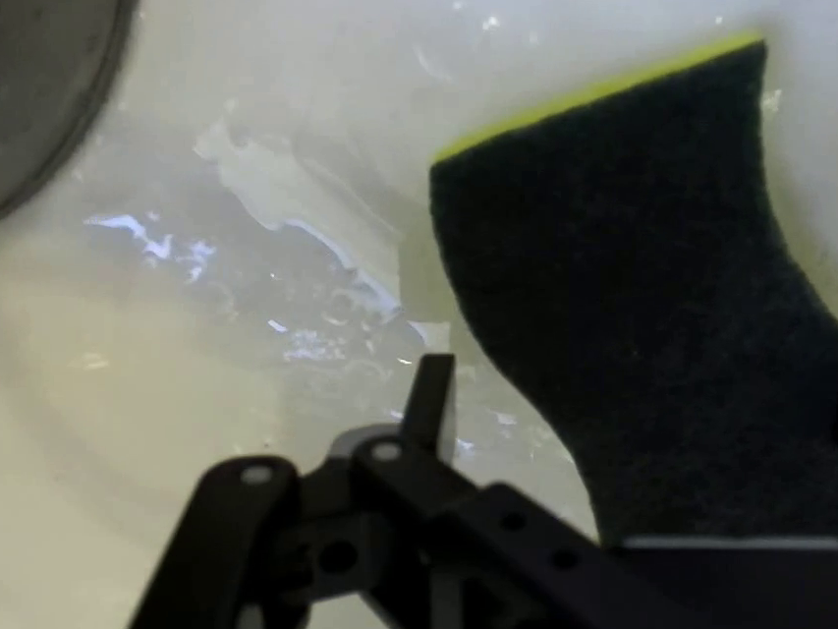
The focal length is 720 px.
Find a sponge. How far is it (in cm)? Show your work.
Position in the image: (647, 315)
Edges: (504, 374), (809, 285)
Span in pixels = √((809 - 504)² + (374 - 285)²) = 318 px
True span ≈ 6.7 cm
Distance = focal length × true span / span in pixels = 720 × 6.7 / 318 = 15.2 cm
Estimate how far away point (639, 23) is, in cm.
15.2
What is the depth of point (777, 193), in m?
0.16
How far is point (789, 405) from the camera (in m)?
0.16
